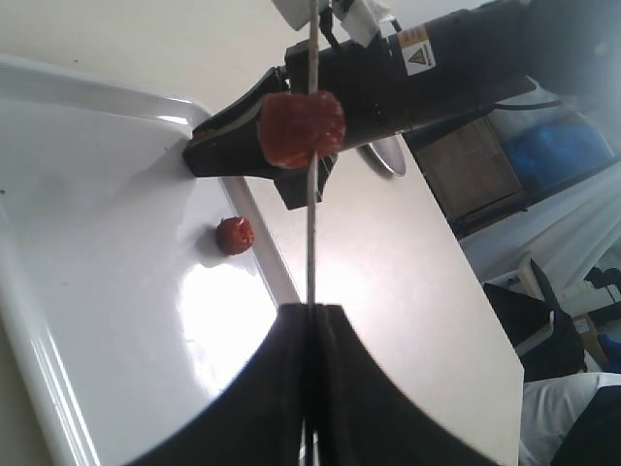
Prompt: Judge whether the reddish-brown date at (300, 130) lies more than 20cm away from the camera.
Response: no

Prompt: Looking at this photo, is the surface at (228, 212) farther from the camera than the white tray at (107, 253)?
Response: yes

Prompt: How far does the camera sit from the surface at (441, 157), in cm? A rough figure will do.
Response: around 359cm

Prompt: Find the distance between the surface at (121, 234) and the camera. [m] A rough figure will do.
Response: around 0.25m

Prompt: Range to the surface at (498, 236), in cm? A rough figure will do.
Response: around 209cm

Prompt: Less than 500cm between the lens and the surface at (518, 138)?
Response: yes

